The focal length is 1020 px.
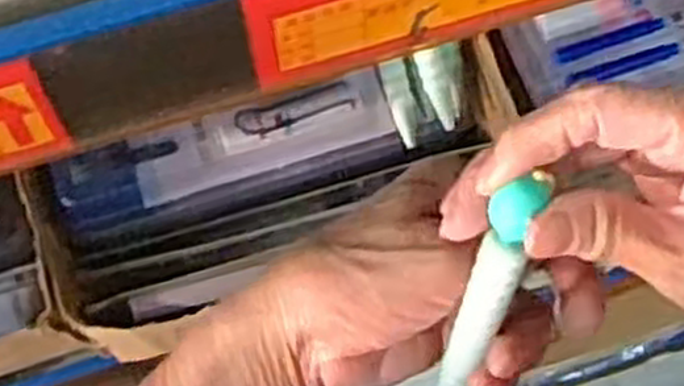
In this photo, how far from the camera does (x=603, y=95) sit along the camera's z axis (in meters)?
0.271

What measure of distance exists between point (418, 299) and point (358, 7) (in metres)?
0.108

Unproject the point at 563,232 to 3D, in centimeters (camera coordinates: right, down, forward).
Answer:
(6.0, 1.1, 27.7)

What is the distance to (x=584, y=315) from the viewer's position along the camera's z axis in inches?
13.22

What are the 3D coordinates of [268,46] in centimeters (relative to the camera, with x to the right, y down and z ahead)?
(-1.8, -3.5, 24.7)

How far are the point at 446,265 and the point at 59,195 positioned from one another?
0.209m

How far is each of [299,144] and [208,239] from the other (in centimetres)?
6.0

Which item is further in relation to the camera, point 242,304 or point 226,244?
point 226,244

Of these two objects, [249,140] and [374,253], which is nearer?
[374,253]

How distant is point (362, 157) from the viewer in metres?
0.476

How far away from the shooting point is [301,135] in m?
0.469

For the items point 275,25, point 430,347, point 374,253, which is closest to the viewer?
point 275,25

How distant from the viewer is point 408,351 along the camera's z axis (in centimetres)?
34.7

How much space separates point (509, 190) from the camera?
28.3cm

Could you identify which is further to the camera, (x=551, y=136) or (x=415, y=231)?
(x=415, y=231)

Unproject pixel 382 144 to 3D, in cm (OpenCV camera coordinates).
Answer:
(1.9, -2.3, 47.4)

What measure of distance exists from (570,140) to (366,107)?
0.672 ft

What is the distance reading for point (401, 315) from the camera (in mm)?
319

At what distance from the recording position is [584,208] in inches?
10.93

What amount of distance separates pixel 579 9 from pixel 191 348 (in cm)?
24.9

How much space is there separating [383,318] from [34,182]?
7.92 inches

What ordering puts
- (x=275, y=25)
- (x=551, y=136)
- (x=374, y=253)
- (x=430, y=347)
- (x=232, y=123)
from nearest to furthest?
1. (x=275, y=25)
2. (x=551, y=136)
3. (x=374, y=253)
4. (x=430, y=347)
5. (x=232, y=123)

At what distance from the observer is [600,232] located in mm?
278
